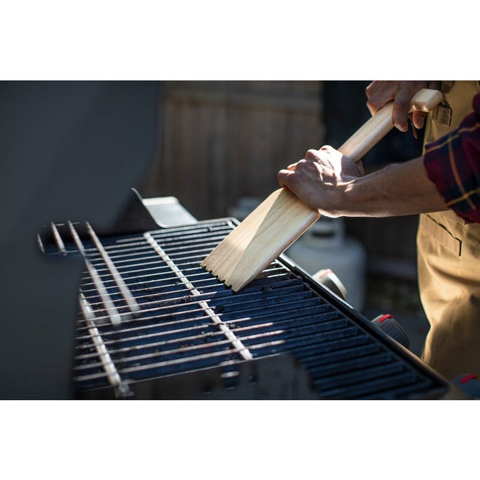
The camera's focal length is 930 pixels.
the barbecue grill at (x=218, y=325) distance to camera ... 1.15 metres
